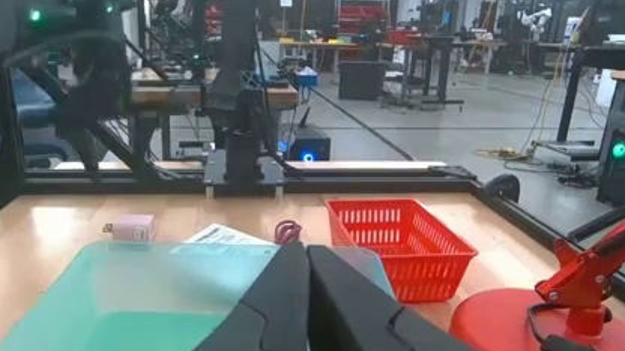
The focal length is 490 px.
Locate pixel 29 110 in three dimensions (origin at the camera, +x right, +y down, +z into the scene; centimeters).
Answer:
(-45.0, -10.4, 73.6)

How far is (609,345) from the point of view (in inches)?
15.35

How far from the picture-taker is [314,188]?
804 millimetres

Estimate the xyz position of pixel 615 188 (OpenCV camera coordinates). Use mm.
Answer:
(2162, 97, 3727)

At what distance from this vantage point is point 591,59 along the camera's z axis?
151.32 inches

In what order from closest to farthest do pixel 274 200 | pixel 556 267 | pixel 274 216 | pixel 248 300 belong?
pixel 248 300 < pixel 556 267 < pixel 274 216 < pixel 274 200

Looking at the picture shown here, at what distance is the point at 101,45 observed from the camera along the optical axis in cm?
50.1

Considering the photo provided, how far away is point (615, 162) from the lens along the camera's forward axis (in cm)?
372.4

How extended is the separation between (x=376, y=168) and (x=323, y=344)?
81.6 centimetres

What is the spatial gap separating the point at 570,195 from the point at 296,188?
3.414 m

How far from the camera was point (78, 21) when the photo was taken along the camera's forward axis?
1.580 ft

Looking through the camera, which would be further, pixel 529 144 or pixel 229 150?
pixel 529 144

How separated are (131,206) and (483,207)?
1.762 feet

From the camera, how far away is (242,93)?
0.717m

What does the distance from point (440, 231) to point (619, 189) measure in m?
3.754

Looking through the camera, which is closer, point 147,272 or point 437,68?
point 147,272

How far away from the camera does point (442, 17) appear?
14.677 ft

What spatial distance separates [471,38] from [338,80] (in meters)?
1.239

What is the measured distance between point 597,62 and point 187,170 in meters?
3.871

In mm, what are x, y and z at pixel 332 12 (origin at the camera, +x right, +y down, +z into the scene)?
(160, -1395, 4279)

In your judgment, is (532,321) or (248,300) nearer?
(248,300)

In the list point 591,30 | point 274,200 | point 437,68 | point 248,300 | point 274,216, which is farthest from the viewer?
point 437,68

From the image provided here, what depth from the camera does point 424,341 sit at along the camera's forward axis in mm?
67
